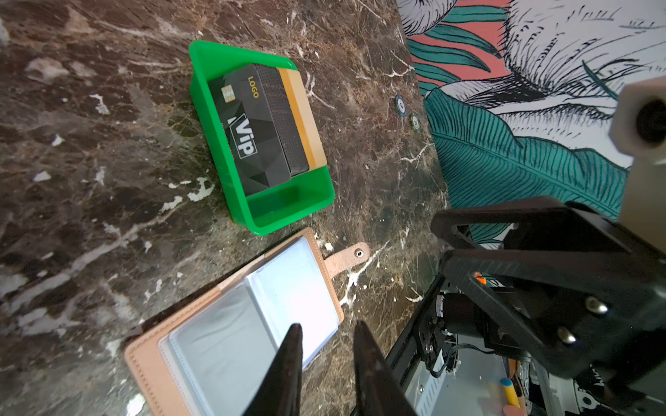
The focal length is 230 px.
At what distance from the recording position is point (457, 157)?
619mm

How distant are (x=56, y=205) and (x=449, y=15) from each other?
74.9 cm

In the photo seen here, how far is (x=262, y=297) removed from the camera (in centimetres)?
19.2

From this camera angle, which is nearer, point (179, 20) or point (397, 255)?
point (179, 20)

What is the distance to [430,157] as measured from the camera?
54.0cm

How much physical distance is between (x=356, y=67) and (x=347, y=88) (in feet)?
0.18

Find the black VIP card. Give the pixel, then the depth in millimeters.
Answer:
(252, 137), 184 millimeters

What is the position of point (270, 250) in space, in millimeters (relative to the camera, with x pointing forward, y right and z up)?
(211, -51, -42)

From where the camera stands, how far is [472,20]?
21.05 inches

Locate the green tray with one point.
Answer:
(288, 212)

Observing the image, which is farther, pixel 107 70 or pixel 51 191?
pixel 107 70

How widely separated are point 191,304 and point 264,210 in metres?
0.09

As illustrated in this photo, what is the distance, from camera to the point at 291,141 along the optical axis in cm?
19.4

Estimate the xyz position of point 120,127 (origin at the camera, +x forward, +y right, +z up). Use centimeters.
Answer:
(15.2, -13.4, 4.5)

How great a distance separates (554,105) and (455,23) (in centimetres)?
28.0

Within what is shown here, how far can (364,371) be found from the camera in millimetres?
69

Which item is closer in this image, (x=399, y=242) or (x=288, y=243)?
(x=288, y=243)

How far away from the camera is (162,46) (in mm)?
178

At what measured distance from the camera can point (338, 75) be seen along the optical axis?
33.6 centimetres
